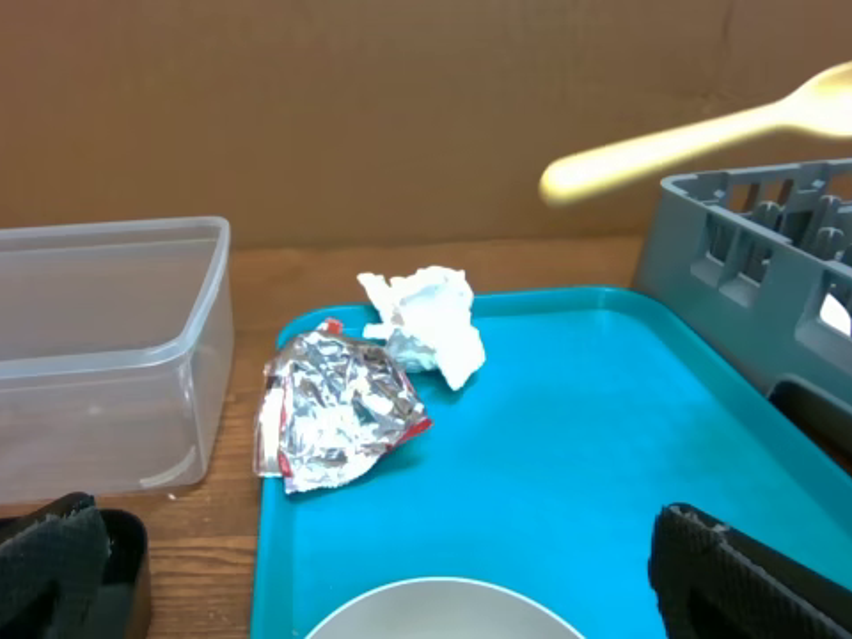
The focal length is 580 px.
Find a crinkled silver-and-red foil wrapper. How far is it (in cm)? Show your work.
Pixel: (339, 416)
Opposite edges: (257, 457), (392, 360)
Size in pixels = √((392 - 257)² + (457 - 360)²) = 166 px
Actual size ≈ 9.3 cm
Depth = focal length · actual size / size in pixels = 580 · 9.3 / 166 = 32.5 cm
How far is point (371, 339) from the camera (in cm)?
41.0
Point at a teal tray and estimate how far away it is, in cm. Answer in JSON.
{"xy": [604, 425], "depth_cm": 35.7}
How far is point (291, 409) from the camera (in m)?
0.325
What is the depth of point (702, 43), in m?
0.528
